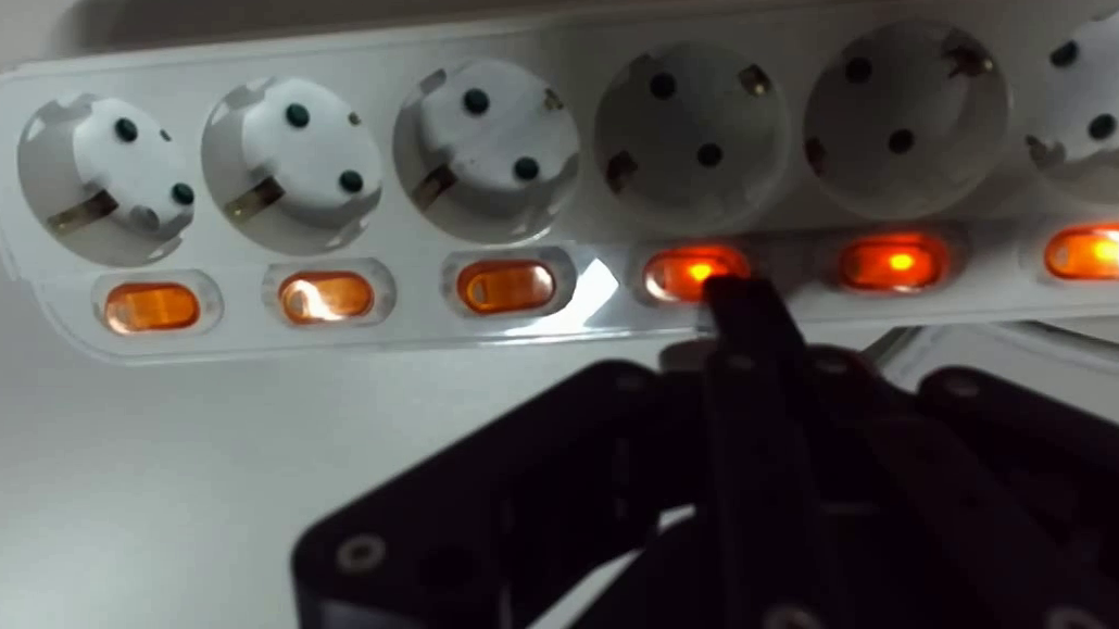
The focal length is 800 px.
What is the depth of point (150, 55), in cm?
16.2
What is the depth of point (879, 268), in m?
0.170
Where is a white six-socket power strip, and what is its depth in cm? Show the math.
Position in the image: (992, 109)
Opposite edges: (624, 3), (637, 334)
Span in the image = sqrt((637 - 624)^2 + (334 - 3)^2) = 331 px
Physical span ≈ 7.3 cm
Distance = focal length * physical span / span in the image = 800 * 7.3 / 331 = 17.6 cm
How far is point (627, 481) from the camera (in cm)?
12.3
